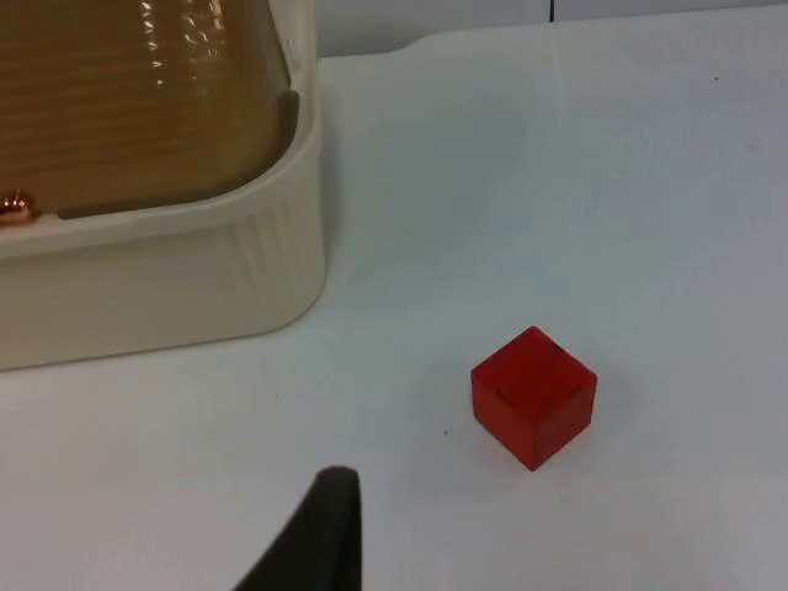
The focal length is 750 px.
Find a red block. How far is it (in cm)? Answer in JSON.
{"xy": [533, 395], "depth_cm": 40.0}
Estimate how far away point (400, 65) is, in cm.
69.9
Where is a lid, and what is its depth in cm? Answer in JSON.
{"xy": [122, 97], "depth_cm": 38.3}
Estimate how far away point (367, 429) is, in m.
0.45
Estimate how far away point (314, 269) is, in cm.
49.6
